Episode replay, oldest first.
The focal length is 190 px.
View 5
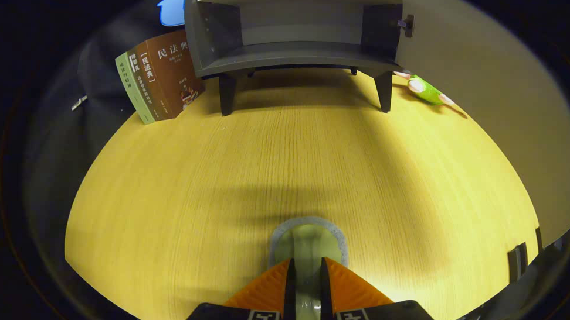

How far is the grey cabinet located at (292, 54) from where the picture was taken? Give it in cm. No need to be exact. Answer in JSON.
{"answer_cm": 13}
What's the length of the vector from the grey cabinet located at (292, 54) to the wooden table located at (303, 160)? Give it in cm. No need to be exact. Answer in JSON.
{"answer_cm": 10}
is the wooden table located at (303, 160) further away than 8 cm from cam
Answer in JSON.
{"answer": true}
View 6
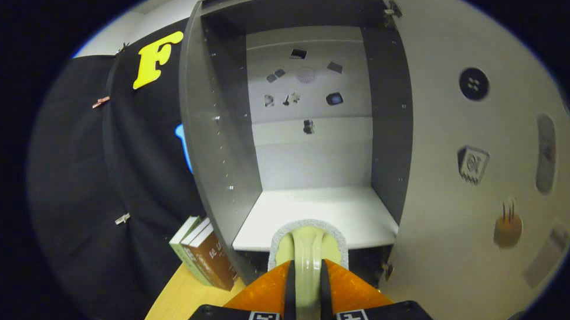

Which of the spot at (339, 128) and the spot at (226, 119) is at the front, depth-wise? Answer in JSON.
{"answer": "spot at (226, 119)"}
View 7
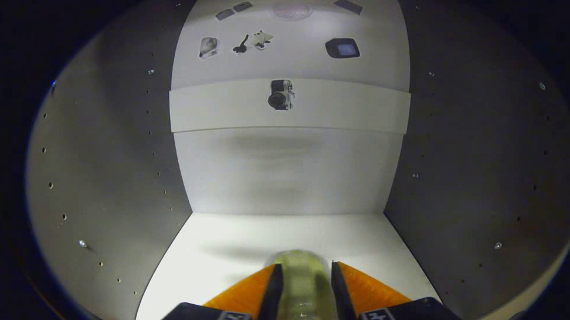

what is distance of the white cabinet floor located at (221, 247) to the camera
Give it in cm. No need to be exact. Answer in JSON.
{"answer_cm": 22}
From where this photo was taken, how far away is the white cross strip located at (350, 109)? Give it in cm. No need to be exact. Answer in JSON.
{"answer_cm": 23}
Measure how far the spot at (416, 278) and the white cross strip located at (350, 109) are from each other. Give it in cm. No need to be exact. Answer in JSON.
{"answer_cm": 26}
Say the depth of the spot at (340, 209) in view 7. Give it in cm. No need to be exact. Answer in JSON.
{"answer_cm": 29}
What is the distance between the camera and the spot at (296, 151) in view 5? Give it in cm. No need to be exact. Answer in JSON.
{"answer_cm": 13}
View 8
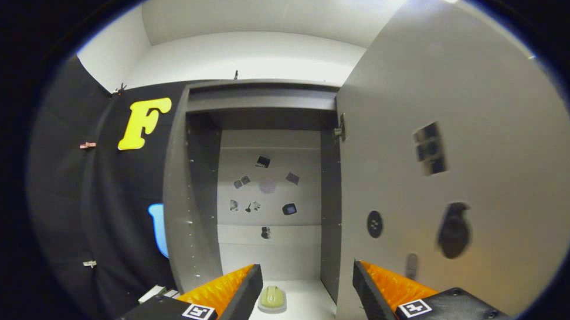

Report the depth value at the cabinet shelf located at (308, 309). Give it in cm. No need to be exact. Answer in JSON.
{"answer_cm": 34}
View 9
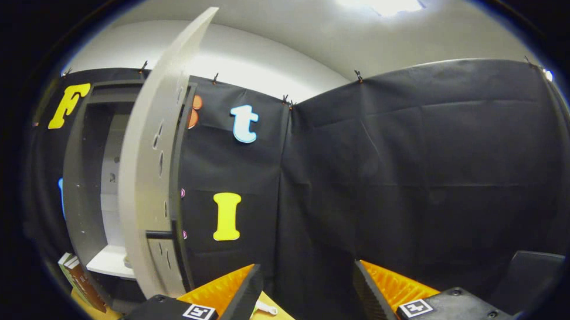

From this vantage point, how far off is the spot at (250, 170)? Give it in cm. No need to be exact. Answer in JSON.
{"answer_cm": 122}
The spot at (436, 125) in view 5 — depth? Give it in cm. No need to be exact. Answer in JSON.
{"answer_cm": 15}
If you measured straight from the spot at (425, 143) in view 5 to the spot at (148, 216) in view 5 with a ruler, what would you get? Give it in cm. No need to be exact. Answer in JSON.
{"answer_cm": 23}
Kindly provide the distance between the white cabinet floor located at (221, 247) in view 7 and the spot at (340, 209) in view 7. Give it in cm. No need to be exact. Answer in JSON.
{"answer_cm": 19}
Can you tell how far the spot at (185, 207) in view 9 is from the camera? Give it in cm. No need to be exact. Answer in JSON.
{"answer_cm": 94}
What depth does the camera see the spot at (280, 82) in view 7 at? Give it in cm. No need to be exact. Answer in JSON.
{"answer_cm": 22}
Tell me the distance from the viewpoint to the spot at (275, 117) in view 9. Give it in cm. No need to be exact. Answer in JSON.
{"answer_cm": 137}
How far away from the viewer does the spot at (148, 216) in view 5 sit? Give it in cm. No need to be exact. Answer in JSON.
{"answer_cm": 11}
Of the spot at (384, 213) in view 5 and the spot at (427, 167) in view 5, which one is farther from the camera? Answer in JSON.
{"answer": "spot at (427, 167) in view 5"}
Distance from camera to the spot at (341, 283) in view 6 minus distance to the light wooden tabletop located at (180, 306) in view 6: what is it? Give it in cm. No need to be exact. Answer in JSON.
{"answer_cm": -31}
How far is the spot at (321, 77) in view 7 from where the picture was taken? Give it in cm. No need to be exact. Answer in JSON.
{"answer_cm": 22}
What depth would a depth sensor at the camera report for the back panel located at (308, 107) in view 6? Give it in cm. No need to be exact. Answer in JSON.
{"answer_cm": 53}
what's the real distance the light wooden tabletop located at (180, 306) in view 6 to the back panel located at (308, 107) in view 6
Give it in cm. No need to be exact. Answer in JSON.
{"answer_cm": 87}
